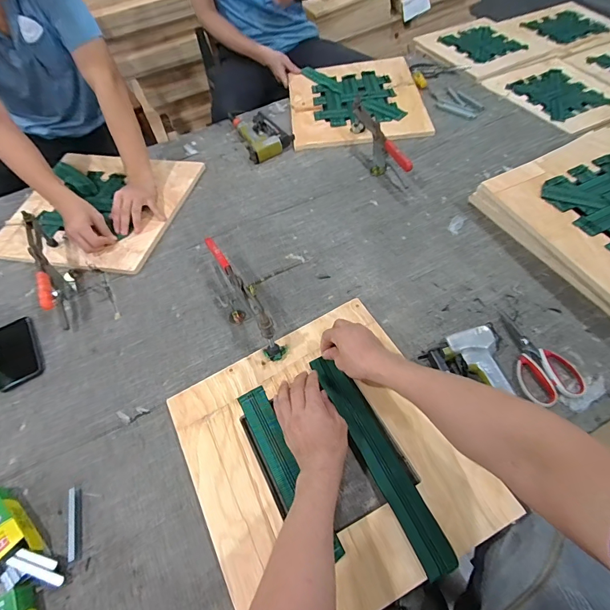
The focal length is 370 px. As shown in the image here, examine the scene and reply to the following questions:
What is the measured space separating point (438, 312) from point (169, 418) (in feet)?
1.750

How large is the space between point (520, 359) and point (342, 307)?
12.96 inches

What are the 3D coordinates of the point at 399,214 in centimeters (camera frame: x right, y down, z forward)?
(22.6, -21.5, 88.0)

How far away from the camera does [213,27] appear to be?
132.6cm

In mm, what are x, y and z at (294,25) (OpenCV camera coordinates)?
(-37, -1006, 1370)

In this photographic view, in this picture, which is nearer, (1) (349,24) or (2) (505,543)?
(2) (505,543)

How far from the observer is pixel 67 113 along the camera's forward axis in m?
1.125

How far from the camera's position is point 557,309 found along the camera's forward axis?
2.233ft

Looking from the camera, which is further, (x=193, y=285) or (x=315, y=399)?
(x=193, y=285)

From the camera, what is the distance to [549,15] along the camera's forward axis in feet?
5.865

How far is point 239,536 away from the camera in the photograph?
51.2 centimetres

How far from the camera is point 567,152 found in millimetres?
825

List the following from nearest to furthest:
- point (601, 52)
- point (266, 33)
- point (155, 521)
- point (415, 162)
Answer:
point (155, 521) → point (415, 162) → point (266, 33) → point (601, 52)

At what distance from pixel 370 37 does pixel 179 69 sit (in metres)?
1.031

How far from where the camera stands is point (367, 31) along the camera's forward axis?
6.557 ft

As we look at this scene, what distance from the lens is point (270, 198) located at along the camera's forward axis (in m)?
0.977

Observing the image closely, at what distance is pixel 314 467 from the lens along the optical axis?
487mm

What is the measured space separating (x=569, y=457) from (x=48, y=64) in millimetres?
1341

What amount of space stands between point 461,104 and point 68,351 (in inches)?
48.27

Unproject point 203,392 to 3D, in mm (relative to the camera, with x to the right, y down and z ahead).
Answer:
(-178, 156, 653)

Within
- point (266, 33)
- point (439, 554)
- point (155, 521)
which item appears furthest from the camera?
point (266, 33)

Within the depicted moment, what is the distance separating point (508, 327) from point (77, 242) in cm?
93.0

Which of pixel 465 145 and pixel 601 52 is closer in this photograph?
pixel 465 145
